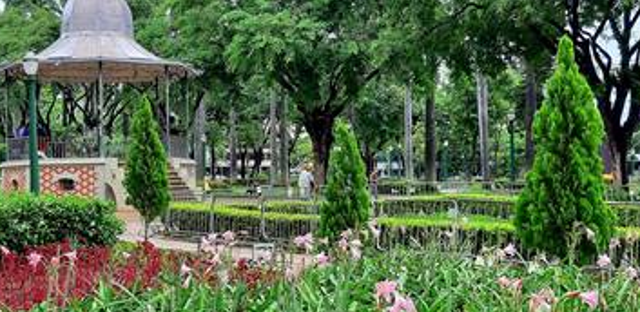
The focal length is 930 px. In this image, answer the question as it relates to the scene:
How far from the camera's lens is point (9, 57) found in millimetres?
39446

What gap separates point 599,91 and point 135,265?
1915cm

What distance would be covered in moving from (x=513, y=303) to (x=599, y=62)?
21829mm

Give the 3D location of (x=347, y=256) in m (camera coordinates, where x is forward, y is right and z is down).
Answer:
(6.37, 0.18, 0.69)

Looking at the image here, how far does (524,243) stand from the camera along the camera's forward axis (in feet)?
32.2

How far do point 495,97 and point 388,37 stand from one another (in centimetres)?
2687

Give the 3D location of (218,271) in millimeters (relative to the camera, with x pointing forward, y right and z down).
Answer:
(4801, -526, 595)

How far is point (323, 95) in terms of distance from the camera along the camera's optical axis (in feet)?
101

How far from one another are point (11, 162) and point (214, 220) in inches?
477

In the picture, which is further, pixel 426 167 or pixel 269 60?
pixel 426 167

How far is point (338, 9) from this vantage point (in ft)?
93.4

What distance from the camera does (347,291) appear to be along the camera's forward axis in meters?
5.25

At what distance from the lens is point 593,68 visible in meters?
24.7

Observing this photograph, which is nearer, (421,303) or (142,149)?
(421,303)

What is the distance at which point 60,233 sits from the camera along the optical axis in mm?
12113

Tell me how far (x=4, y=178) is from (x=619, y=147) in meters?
18.6

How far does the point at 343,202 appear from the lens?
44.9ft

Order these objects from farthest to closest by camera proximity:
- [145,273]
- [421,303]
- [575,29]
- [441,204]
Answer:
[575,29]
[441,204]
[145,273]
[421,303]

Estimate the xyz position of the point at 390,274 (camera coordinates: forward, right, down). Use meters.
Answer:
(6.21, 0.47, 0.79)

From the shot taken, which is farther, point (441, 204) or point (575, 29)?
point (575, 29)

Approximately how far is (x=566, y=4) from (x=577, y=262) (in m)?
15.2

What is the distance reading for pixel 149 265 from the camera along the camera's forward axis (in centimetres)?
791

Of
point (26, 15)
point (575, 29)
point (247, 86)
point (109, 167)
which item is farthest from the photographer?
point (26, 15)
